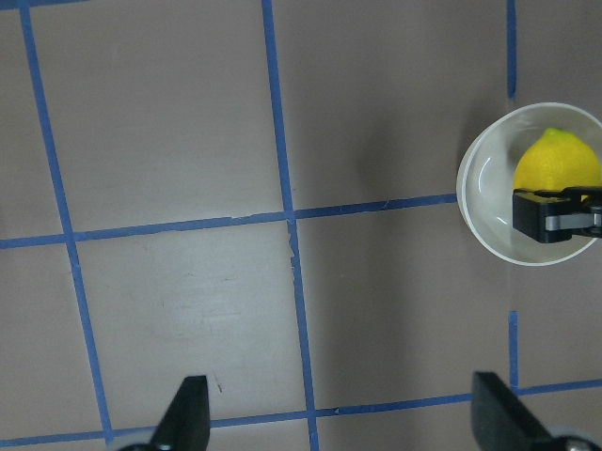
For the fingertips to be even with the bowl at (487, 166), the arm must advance 31.2 centimetres.
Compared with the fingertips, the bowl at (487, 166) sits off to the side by 17.9 centimetres to the right.
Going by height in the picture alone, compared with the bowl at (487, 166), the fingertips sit lower.
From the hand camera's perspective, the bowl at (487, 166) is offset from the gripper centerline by 8.7 centimetres up.
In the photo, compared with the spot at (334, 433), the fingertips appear higher.
